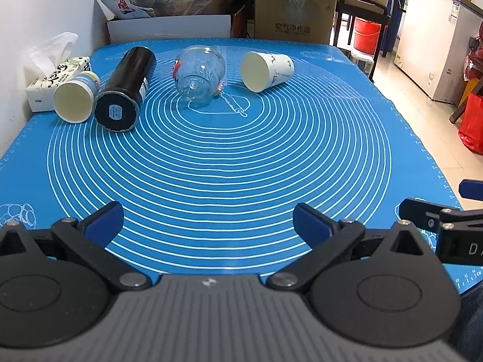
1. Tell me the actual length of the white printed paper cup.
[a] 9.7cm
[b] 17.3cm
a
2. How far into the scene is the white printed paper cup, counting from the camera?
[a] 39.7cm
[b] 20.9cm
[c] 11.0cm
a
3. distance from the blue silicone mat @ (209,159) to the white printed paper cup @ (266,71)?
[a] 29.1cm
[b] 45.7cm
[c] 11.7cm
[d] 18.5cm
d
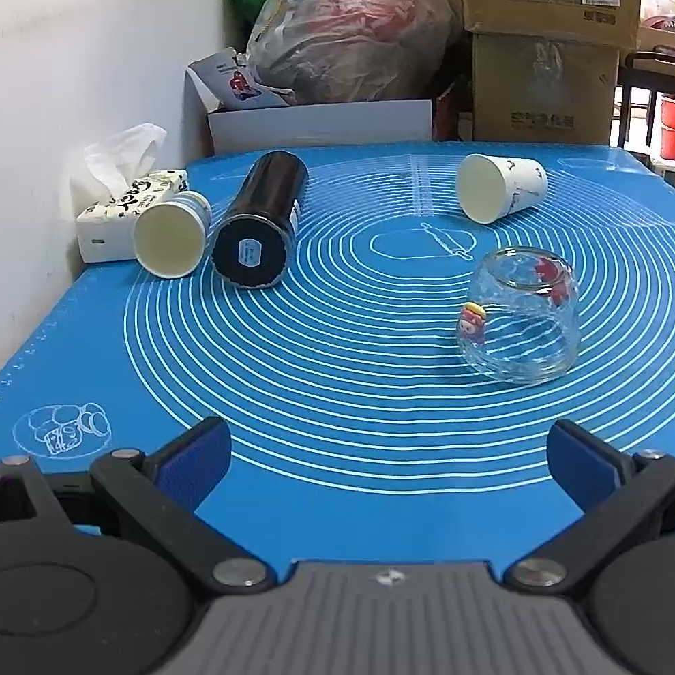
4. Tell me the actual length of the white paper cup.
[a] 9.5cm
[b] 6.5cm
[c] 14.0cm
a
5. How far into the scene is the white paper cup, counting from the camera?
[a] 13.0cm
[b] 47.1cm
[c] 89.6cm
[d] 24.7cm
b
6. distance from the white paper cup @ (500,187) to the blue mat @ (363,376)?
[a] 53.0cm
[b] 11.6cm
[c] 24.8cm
c
